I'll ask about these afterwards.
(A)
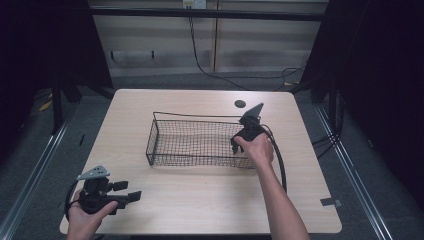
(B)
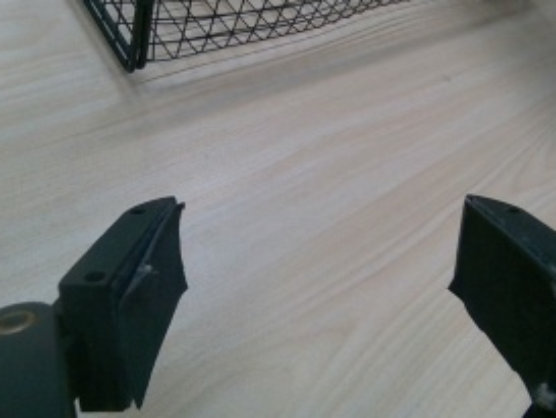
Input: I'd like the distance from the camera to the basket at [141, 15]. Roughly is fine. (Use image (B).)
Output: About 0.17 m.
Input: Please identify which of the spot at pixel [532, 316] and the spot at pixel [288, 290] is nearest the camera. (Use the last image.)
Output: That would be the spot at pixel [532, 316].
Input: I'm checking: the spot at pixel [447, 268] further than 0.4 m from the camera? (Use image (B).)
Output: no
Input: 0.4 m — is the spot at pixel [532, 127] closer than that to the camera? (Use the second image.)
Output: yes
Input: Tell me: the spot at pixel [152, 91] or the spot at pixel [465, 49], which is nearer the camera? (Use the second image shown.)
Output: The nearer one is the spot at pixel [152, 91].
